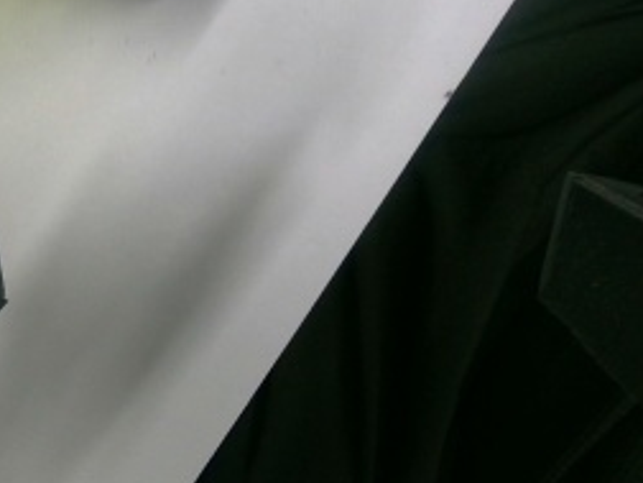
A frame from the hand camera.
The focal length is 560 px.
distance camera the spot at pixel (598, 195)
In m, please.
0.086 m.
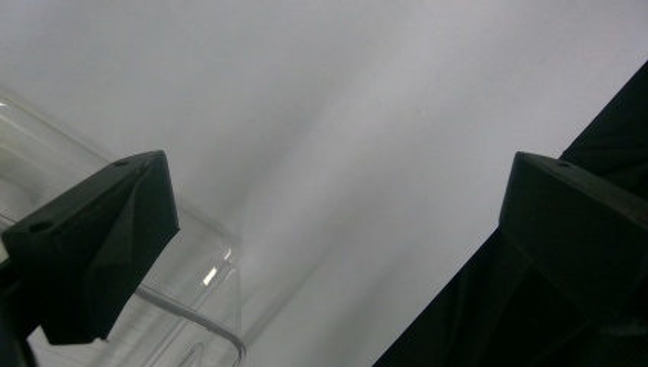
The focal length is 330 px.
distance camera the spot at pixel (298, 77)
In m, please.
0.164 m.
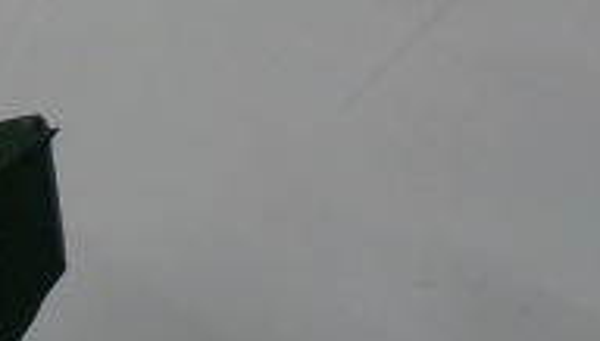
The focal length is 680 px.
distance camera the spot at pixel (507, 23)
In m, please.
0.256 m.
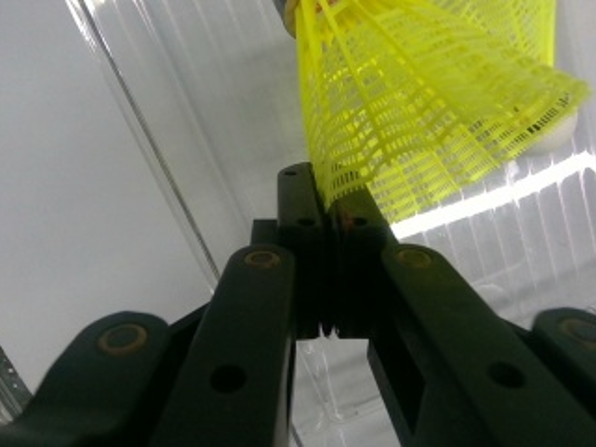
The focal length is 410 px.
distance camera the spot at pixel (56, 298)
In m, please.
0.166 m.
